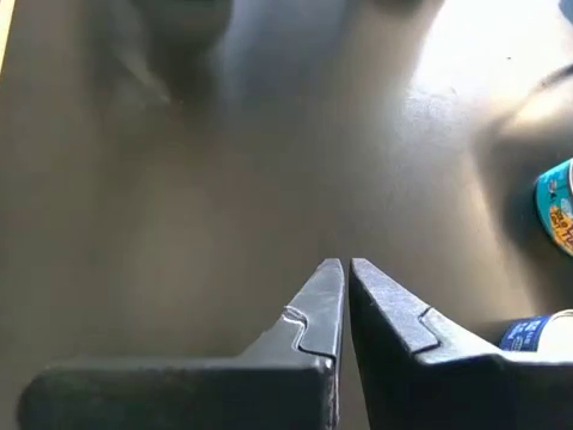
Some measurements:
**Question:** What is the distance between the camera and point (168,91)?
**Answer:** 236 mm

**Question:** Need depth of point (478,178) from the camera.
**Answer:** 287 mm

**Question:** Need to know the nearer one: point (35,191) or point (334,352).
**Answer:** point (334,352)

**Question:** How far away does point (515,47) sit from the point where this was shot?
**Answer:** 374 mm

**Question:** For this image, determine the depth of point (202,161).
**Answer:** 226 mm

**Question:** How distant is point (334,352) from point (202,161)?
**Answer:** 183 mm

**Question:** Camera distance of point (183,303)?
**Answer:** 197 mm

